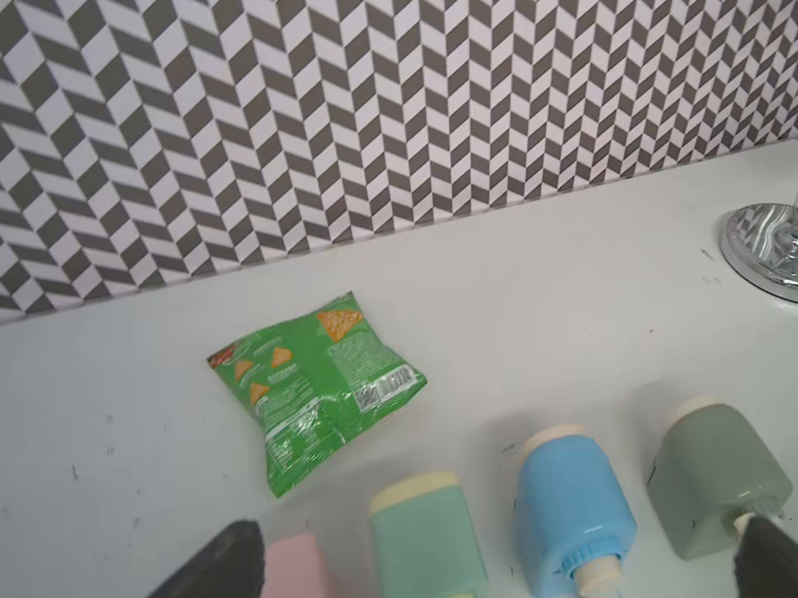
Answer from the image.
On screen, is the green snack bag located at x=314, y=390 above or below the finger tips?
above
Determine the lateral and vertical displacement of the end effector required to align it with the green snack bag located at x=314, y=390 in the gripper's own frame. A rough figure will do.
left 12 cm, then down 16 cm
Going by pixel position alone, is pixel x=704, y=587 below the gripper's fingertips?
yes
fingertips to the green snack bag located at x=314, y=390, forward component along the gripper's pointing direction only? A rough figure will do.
roughly 22 cm
